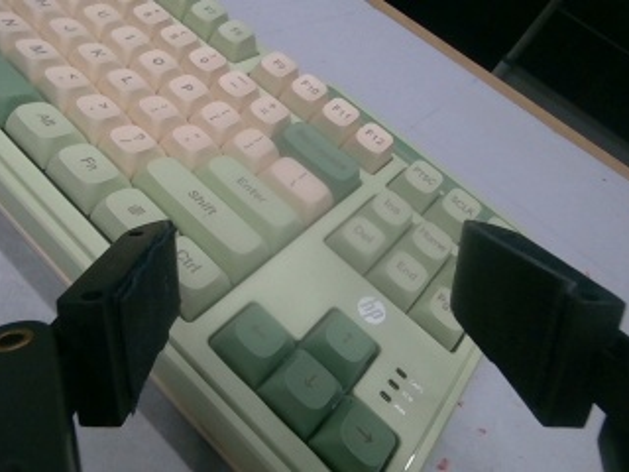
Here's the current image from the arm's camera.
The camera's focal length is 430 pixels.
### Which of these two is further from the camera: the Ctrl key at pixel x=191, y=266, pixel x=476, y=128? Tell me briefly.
Farther: pixel x=476, y=128

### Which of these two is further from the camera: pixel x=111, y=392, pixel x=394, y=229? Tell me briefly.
Farther: pixel x=394, y=229

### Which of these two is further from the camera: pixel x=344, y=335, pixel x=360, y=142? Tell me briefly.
Farther: pixel x=360, y=142

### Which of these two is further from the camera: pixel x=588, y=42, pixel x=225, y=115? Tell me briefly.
Farther: pixel x=588, y=42

